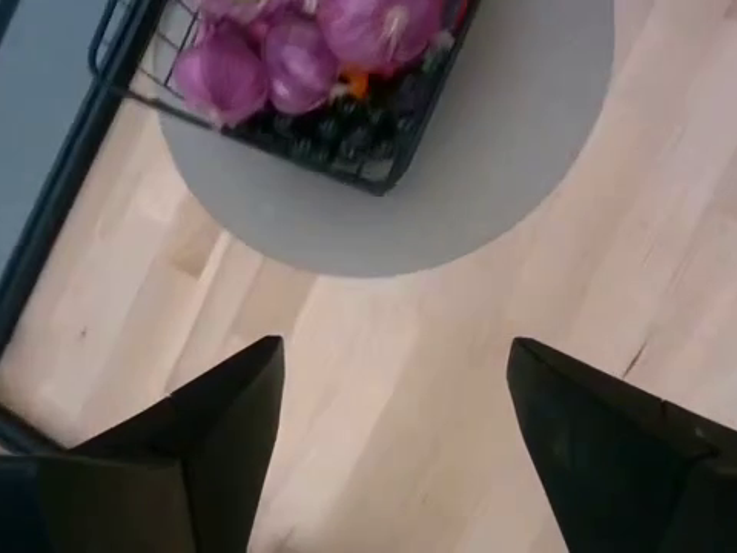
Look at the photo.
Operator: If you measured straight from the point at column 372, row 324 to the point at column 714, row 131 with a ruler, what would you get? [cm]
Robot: 30.3 centimetres
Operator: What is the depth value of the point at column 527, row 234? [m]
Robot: 0.396 metres
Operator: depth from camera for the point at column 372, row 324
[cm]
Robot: 39.2 centimetres
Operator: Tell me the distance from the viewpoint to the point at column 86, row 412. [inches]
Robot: 15.7 inches
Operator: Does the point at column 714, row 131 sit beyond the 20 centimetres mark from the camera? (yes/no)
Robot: yes
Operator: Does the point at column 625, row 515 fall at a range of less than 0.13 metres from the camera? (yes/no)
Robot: yes
